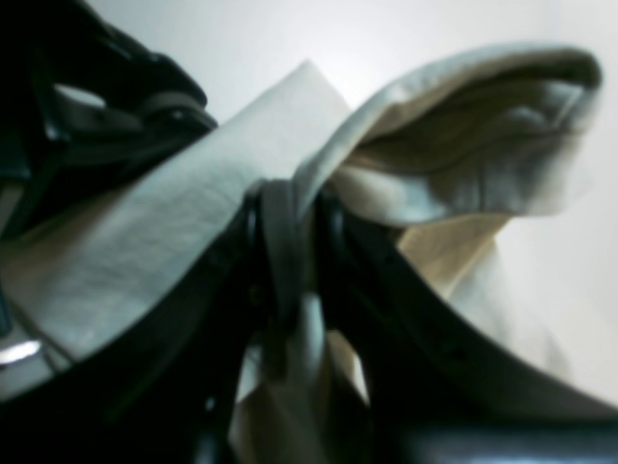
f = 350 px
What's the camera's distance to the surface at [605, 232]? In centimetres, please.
22.8
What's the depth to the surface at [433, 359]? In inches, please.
2.2
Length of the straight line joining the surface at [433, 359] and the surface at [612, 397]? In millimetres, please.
249
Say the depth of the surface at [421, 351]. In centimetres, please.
5.7
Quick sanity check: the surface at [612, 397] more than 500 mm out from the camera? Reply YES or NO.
NO.
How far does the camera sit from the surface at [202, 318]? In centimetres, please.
6.5
